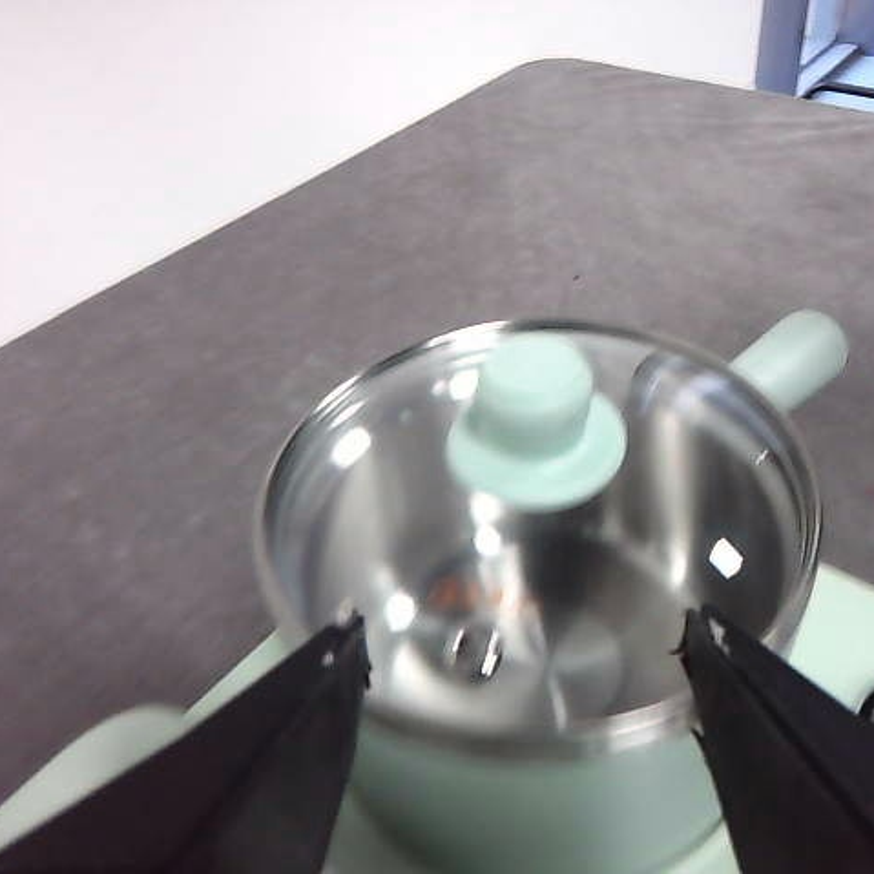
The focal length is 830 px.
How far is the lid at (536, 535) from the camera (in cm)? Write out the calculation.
Actual size ≈ 15.2 cm
Opposite edges: (258, 524), (816, 548)
Size in pixels = √((816 − 258)² + (548 − 524)²) = 559 px
Distance from the camera = focal length × actual size ÷ size in pixels = 830 × 15.2 ÷ 559 = 22.6 cm
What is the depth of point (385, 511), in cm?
27.8
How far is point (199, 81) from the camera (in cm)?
61.6
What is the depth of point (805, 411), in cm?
47.4
